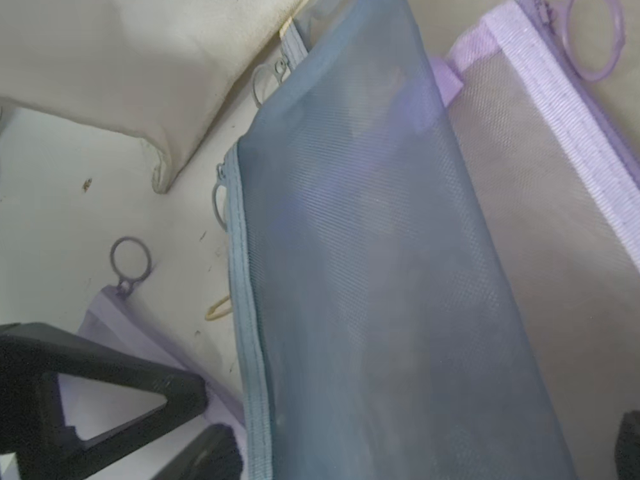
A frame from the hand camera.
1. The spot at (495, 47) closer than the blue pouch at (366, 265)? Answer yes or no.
Yes
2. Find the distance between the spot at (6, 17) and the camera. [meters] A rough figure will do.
Depth: 0.19 m.
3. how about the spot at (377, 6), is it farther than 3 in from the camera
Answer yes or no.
Yes
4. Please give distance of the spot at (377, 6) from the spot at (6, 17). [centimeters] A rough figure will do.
The distance is about 15 cm.
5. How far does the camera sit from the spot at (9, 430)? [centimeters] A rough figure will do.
About 20 cm from the camera.
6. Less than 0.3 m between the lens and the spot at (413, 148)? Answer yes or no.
Yes
